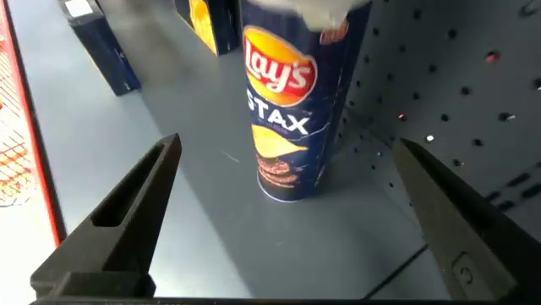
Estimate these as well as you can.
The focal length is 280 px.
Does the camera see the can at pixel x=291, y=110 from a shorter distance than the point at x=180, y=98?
yep
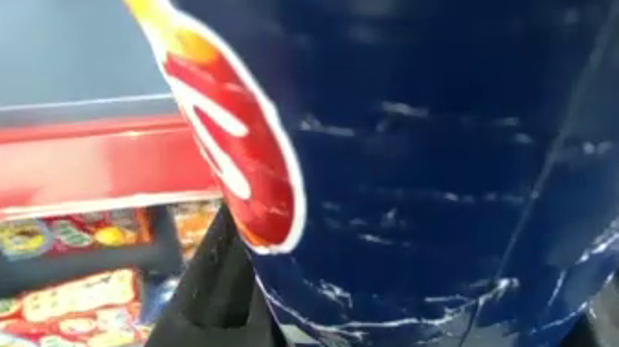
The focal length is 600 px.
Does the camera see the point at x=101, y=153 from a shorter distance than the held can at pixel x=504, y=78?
nope
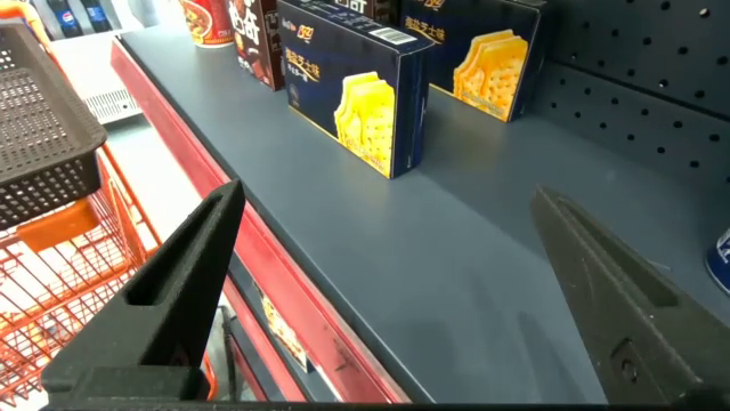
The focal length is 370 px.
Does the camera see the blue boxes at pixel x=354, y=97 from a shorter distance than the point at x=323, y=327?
nope
